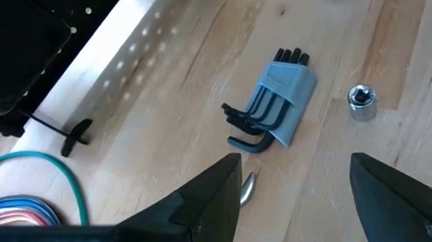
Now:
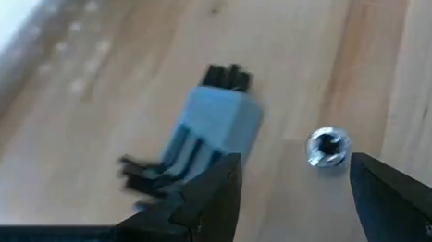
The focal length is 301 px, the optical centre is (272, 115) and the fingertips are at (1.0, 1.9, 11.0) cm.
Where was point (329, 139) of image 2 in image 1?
[363, 91]
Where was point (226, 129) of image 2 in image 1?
[292, 89]
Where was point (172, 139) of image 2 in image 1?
[254, 95]
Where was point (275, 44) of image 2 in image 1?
[326, 35]
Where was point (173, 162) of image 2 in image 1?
[255, 109]
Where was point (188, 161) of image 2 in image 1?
[266, 109]
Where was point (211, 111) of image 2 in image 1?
[282, 77]
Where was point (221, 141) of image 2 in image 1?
[289, 96]
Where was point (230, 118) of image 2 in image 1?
[295, 82]
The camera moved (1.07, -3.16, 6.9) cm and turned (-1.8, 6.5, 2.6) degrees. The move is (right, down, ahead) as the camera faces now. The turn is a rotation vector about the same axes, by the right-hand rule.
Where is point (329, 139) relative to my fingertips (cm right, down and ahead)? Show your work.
Same point in image 1: (363, 91)
Lens distortion: small
Without the rotation = (363, 91) rotated by (1.8, -6.5, -2.6) degrees = (326, 79)
Disparity in y = 79 − 139 = -60 px
Pixels from centre = 79 − 115 = -36 px
Depth = (focal length × move down − pixels from centre × move ahead) / disparity = (301 × (-3.16) − (-36) × 6.9) / (-60) = (-951.16 − (-248.4)) / (-60) = -702.76 / (-60) = 11.7 cm
Right of the camera = (x − centre x) × depth / focal length = (329 − 272) × 11.7 / 301 = 2.2 cm
Down from the camera = (y − centre y) × depth / focal length = (139 − 115) × 11.7 / 301 = 0.9 cm
From the fingertips = (right, down, depth) − fingertips = (2.2, 0.9, 11.7) − (1.0, 1.9, 11.0) = (1.2, -1.0, 0.7) cm
If I closed now, would that point be between the fingertips? maybe
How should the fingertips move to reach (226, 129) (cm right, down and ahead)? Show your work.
Same point in image 1: (292, 89)
Lens distortion: small
Without the rotation = (292, 89) rotated by (1.8, -6.5, -2.6) degrees = (256, 79)
Disparity in y = 79 − 129 = -50 px
Pixels from centre = 79 − 115 = -36 px
Depth = (focal length × move down − pixels from centre × move ahead) / disparity = (301 × (-3.16) − (-36) × 6.9) / (-50) = (-951.16 − (-248.4)) / (-50) = -702.76 / (-50) = 14.1 cm
Right of the camera = (x − centre x) × depth / focal length = (226 − 272) × 14.1 / 301 = -2.2 cm
Down from the camera = (y − centre y) × depth / focal length = (129 − 115) × 14.1 / 301 = 0.7 cm
From the fingertips = (right, down, depth) − fingertips = (-2.2, 0.7, 14.1) − (1.0, 1.9, 11.0) = (-3.2, -1.2, 3.1) cm
If I closed now, would that point be between the fingertips? no
